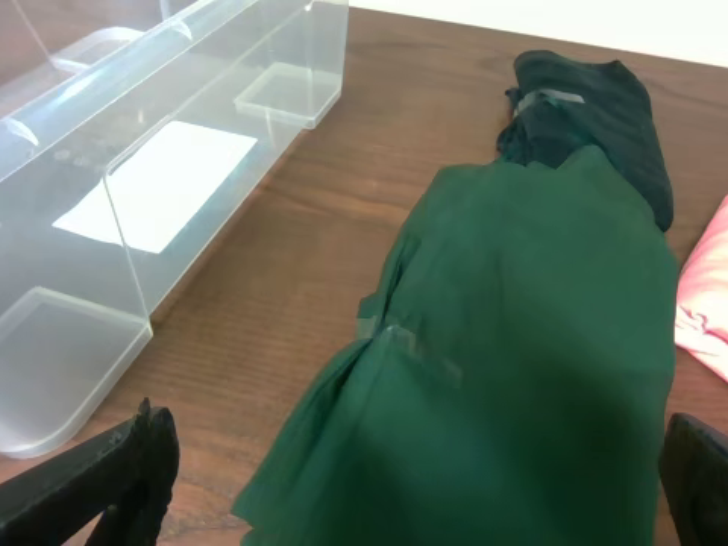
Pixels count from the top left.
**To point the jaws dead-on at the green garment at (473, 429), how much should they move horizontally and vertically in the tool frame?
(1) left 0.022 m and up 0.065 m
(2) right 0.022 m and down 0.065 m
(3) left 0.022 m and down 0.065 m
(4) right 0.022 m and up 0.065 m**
(2) right 0.022 m and down 0.065 m

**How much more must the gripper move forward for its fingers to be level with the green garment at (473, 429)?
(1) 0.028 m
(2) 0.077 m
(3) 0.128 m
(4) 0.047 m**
(2) 0.077 m

